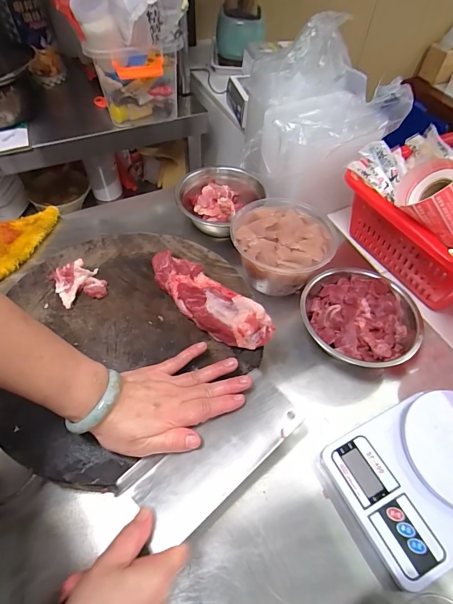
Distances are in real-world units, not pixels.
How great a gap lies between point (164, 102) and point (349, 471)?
0.79 meters

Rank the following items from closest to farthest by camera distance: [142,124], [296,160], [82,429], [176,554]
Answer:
[176,554] < [82,429] < [296,160] < [142,124]

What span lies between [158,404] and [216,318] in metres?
0.12

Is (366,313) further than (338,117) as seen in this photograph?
No

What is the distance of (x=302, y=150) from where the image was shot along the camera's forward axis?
48.1cm

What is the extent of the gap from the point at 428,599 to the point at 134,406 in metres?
0.29

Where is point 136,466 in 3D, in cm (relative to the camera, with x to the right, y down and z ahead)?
(-8.7, 15.9, 33.8)

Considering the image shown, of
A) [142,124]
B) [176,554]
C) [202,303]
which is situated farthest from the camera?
[142,124]

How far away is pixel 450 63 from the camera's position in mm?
1227

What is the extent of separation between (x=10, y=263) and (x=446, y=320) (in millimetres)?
637

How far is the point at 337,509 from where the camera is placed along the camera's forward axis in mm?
356

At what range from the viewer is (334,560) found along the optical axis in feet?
1.09

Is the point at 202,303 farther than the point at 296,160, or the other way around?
the point at 296,160

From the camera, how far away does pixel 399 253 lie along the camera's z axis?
49.4 cm

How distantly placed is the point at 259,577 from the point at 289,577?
2.8cm

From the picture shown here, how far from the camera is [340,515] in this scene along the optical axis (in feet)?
1.16

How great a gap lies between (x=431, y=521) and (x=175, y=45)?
827mm

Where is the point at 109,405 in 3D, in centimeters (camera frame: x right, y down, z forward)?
(-10.7, 9.5, 31.9)

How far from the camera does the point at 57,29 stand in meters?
0.85

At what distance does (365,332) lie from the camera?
421 millimetres

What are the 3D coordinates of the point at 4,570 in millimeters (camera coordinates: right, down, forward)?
(-206, 249, 324)

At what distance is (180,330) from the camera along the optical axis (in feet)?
1.42
